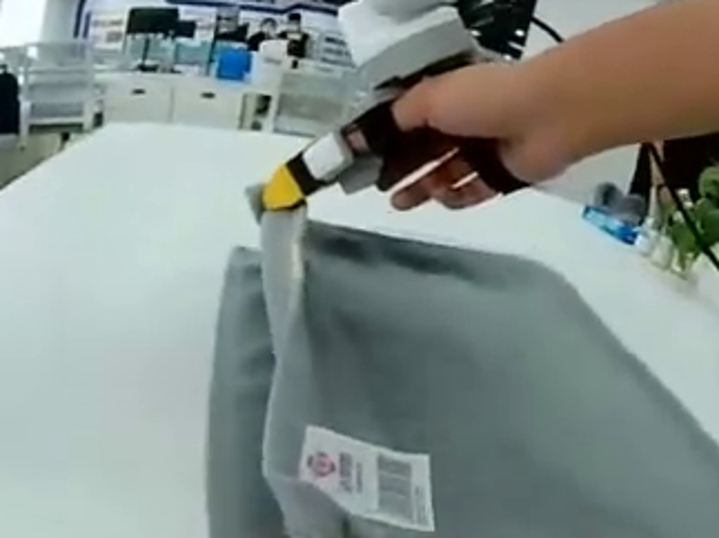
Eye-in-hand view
Input: Distance, the grey towel at pixel (432, 421) to the spot at (308, 118)? Reply in plain English.
Output: Roughly 8.5ft in a straight line.
Input: Please tell me the depth of the grey towel at pixel (432, 421) as seen from the camera. Reply in plain English.
Output: Maybe 0.8ft.
Input: Taking depth into account, what's the distance between the spot at (107, 250) and the spot at (270, 50)? Reply in plain English.
Output: Best guess: 10.6ft.
Input: What's the spatial distance between the spot at (477, 287) and the spot at (493, 383)? Reply in plain English.
Output: About 0.5ft, straight-line.
Input: Distance from camera to the spot at (477, 287) minus distance to the spot at (493, 383): what is it? Reply in plain English.
Output: Looks like 0.5ft.
